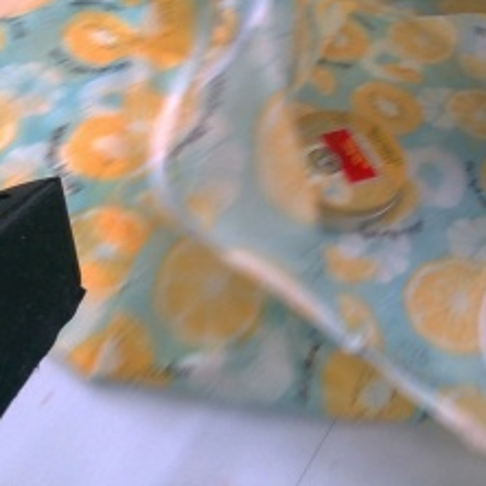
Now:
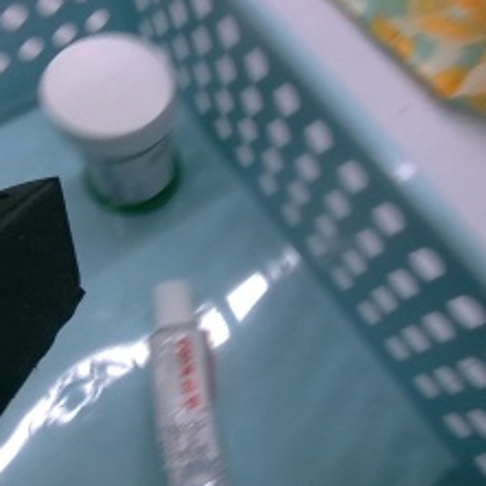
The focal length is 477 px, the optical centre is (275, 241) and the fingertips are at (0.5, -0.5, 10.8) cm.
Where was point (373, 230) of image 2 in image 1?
out of view
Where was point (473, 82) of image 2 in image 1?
[104, 359]
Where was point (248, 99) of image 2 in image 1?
out of view
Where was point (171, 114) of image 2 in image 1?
out of view
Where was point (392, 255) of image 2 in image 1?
out of view
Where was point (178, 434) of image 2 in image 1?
out of view
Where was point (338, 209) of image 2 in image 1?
out of view
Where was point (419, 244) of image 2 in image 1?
out of view
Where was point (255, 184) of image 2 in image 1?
out of view
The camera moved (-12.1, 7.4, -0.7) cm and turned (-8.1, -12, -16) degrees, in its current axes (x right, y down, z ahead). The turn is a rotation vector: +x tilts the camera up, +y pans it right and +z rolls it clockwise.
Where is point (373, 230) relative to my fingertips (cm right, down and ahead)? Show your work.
Match in image 1: out of view, so can't triangulate
Depth by eye ~ 13.2 cm
Right of the camera = (x - centre x) * depth / focal length = (373 - 275) * 13.2 / 477 = 2.7 cm
Down from the camera = (y - centre y) * depth / focal length = (230 - 241) * 13.2 / 477 = -0.3 cm
From the fingertips = (right, down, depth) - fingertips = (2.7, -0.3, 13.2) - (0.5, -0.5, 10.8) = (2.2, 0.2, 2.4) cm
Between the fingers? no
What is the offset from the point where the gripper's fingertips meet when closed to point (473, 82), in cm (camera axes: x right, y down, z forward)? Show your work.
Match in image 1: (104, 359)
Lens distortion: small
Without the rotation = (104, 359) rotated by (8.1, 12, 16) degrees = (197, 251)
Shift in x = 197 - 473 = -276 px
Pixels from centre = 197 - 275 = -78 px
Depth = (focal length * move right - pixels from centre * move ahead) / shift = (477 * (-12.1) - (-78) * (-0.7)) / (-276) = (-5771.7 - 54.6) / (-276) = -5826.3 / (-276) = 21.1 cm
Right of the camera = (x - centre x) * depth / focal length = (473 - 275) * 21.1 / 477 = 8.8 cm
Down from the camera = (y - centre y) * depth / focal length = (82 - 241) * 21.1 / 477 = -7.0 cm
From the fingertips = (right, down, depth) - fingertips = (8.8, -7.0, 21.1) - (0.5, -0.5, 10.8) = (8.3, -6.5, 10.3) cm
Between the fingers? no
